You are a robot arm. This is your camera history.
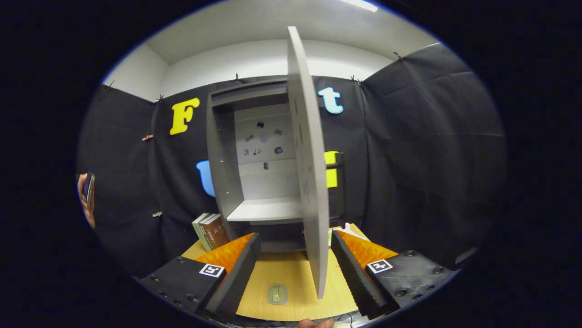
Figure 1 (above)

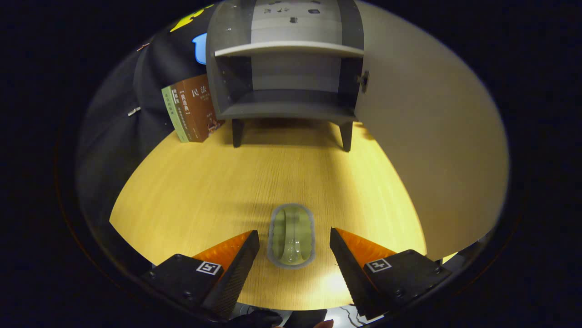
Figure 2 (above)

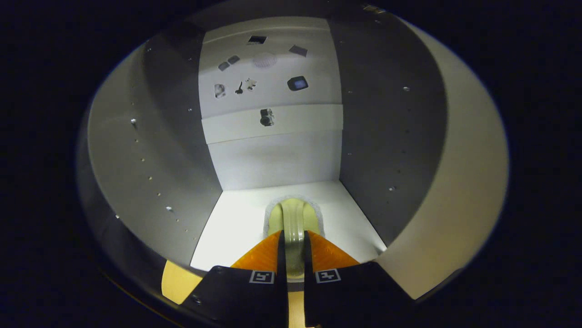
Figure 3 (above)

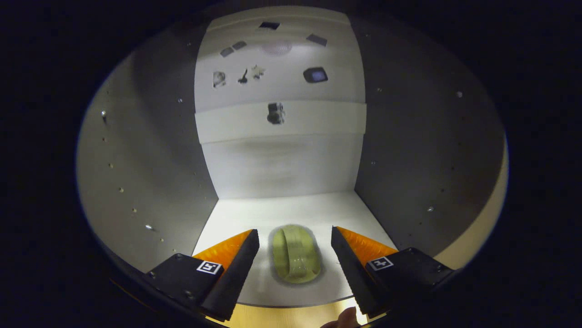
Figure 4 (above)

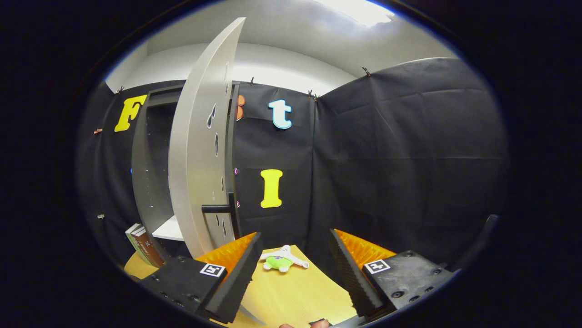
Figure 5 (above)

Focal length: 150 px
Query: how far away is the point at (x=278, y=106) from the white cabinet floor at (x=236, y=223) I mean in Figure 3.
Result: 30.4 centimeters.
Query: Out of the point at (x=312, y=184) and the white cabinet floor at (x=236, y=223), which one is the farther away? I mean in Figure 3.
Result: The point at (x=312, y=184).
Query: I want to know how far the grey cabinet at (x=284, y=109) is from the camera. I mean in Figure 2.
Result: 32.4 centimeters.
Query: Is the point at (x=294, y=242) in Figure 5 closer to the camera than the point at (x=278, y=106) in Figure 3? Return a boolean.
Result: False
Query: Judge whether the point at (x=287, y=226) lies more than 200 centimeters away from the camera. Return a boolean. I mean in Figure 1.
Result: False
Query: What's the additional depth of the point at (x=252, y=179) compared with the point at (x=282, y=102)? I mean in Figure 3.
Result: 7.9 centimeters.
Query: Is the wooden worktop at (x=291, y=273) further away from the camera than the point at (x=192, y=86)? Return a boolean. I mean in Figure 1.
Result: False
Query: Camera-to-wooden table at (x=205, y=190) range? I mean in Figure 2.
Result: 29.5 centimeters.
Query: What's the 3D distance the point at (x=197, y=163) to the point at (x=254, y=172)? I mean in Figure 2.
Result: 19.2 centimeters.
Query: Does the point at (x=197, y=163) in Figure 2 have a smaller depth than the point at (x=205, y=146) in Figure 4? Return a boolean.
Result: False
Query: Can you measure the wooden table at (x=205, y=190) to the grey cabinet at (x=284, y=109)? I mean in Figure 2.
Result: 28.4 centimeters.
